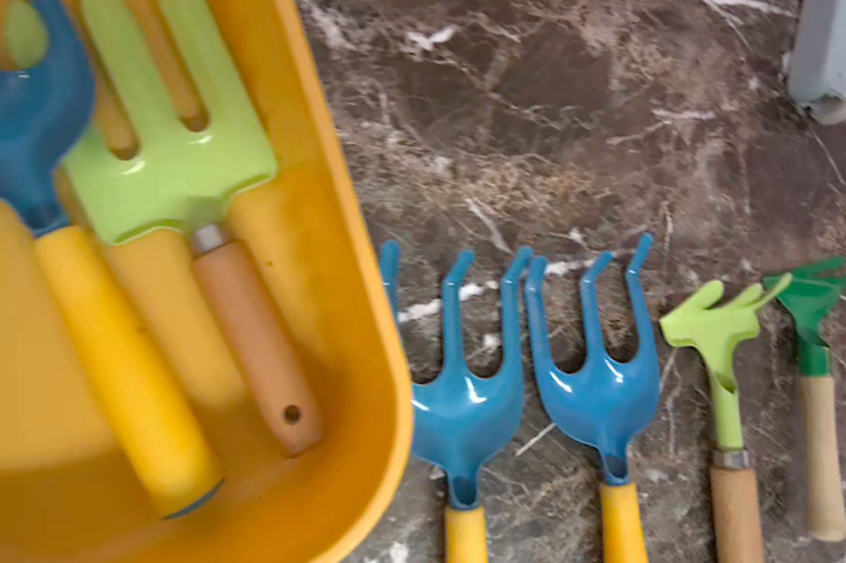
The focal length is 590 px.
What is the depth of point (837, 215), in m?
0.396
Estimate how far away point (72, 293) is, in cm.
20.2
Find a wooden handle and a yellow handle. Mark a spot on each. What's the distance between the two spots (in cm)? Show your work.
Wooden handle: pixel (230, 279), depth ≈ 22.0 cm
Yellow handle: pixel (125, 366), depth ≈ 20.6 cm
Offset across the image ≈ 4.2 cm
Depth offset = 22.0 − 20.6 = 1.4 cm
Distance = √(offset across the image² + depth offset²) = √(4.2² + 1.4²) = 4.4 cm
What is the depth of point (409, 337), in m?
0.269
